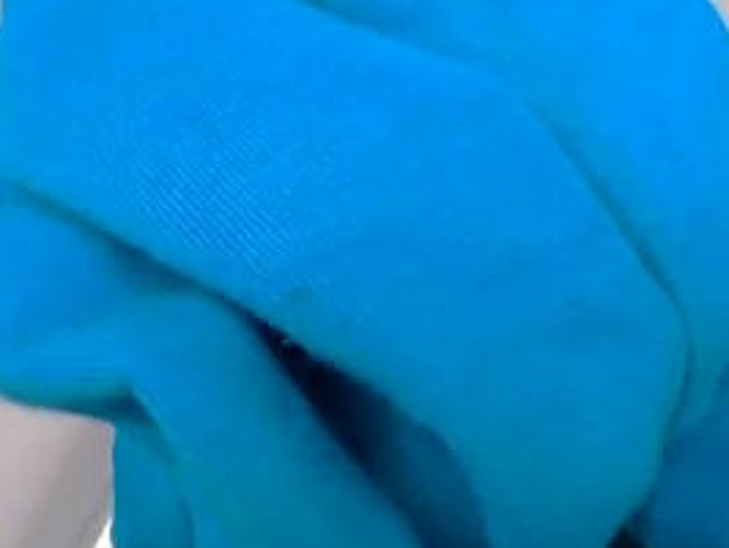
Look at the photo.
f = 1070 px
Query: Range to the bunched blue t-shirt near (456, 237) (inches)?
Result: It's roughly 3.3 in from the lens.
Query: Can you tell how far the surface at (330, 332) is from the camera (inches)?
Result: Depth: 3.2 in.
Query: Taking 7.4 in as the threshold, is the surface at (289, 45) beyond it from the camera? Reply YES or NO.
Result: NO.
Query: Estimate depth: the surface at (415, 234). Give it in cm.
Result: I'd say 8.3 cm.
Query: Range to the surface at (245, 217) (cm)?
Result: 8.2 cm from the camera.
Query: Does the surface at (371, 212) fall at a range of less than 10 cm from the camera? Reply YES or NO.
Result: YES.
